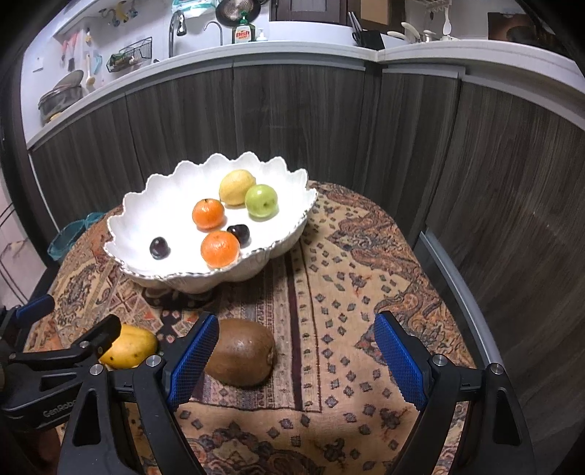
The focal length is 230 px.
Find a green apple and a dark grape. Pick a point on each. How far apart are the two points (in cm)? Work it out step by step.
Green apple: at (260, 200), depth ≈ 30.0 cm
Dark grape: at (159, 248), depth ≈ 25.0 cm
Difference in the image plane ≈ 14.2 cm
Depth difference = 30.0 - 25.0 = 5.0 cm
Straight-line distance = √(difference in the image plane² + depth difference²) = √(14.2² + 5.0²) = 15.1 cm
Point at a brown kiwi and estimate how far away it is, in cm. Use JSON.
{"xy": [242, 357], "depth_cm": 14.3}
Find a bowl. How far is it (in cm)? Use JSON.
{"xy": [161, 210], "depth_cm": 31.3}
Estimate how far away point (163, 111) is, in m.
0.538
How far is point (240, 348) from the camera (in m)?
0.145
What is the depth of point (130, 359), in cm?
14.4
